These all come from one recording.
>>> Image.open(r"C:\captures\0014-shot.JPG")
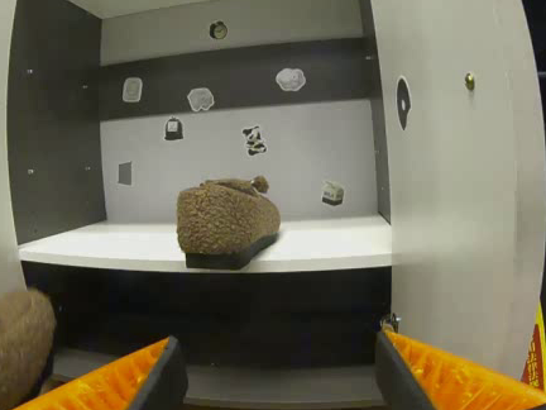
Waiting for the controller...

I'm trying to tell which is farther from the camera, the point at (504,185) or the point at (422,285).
The point at (422,285).
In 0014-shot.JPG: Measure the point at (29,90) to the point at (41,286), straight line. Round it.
32 cm.
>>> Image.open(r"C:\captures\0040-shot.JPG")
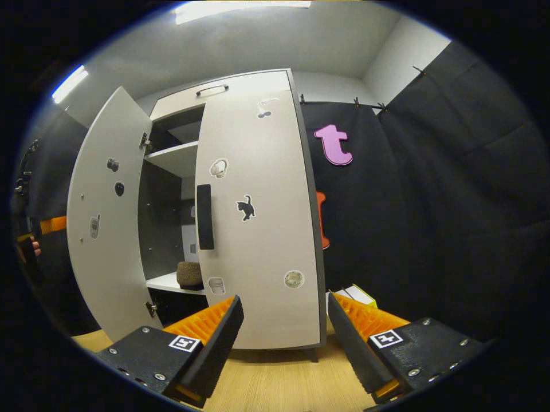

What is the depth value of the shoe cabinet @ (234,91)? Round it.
46 cm.
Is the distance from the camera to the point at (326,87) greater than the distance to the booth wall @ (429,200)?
Yes.
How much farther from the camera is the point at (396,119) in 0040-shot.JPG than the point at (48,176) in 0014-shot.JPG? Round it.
25 cm.
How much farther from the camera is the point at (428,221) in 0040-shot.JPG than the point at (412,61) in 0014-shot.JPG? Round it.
39 cm.
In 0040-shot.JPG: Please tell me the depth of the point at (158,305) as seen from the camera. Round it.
42 cm.
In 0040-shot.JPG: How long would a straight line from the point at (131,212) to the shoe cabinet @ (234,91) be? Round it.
52 cm.
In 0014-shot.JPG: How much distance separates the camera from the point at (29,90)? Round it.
49 cm.
